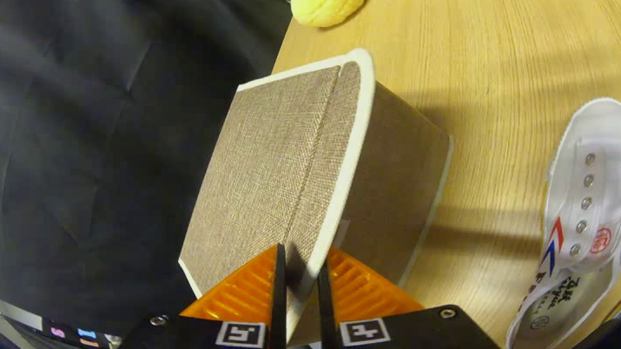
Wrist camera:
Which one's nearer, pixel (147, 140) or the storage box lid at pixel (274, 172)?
The storage box lid at pixel (274, 172).
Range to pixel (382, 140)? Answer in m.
0.184 m.
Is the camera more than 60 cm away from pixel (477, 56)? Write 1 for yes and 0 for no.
0
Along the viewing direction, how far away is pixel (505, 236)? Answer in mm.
213 mm.
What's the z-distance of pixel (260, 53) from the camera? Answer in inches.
37.6 in.
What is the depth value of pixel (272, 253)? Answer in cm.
14.2 cm.
